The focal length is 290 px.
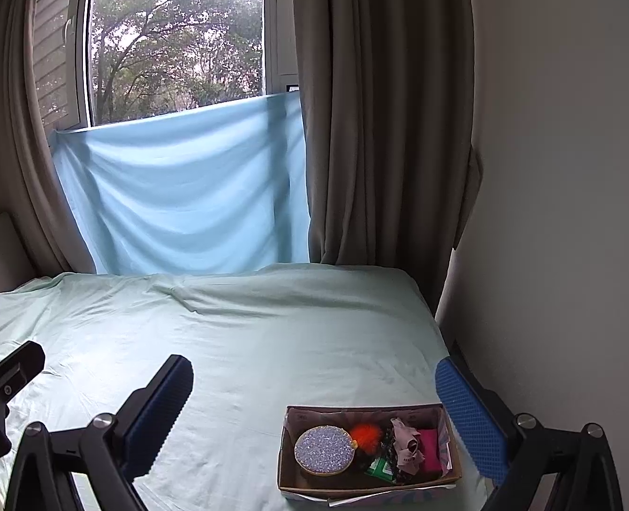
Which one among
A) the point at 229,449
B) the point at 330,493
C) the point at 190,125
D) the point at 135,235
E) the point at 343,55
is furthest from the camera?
the point at 135,235

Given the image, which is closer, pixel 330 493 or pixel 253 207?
pixel 330 493

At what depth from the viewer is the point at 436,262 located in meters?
1.010

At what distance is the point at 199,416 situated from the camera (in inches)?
21.73

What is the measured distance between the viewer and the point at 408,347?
2.355ft

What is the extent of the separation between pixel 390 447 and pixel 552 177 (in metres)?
0.648

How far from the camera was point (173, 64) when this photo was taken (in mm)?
857

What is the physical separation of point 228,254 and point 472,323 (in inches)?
39.19

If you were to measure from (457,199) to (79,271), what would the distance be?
5.490ft

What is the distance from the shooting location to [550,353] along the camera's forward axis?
1.514 ft

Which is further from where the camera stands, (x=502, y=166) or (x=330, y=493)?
(x=502, y=166)

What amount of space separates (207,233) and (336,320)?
687mm

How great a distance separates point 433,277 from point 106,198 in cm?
142.8

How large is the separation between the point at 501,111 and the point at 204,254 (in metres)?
1.225

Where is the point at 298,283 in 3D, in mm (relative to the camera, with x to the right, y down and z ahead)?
(-52, 89, 915)

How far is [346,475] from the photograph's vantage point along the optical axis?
1.405ft

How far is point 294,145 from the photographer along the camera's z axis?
3.318 ft

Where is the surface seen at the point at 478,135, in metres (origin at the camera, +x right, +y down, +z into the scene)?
(0.505, -0.381, 0.744)

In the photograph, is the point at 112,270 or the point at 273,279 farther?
the point at 112,270

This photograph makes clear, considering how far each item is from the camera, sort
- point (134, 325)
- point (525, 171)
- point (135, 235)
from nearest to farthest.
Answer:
1. point (525, 171)
2. point (134, 325)
3. point (135, 235)

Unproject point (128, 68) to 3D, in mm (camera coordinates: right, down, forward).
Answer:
(-761, -795, 831)

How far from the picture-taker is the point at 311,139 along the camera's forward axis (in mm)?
810

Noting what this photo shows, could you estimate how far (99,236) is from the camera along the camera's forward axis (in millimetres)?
1138
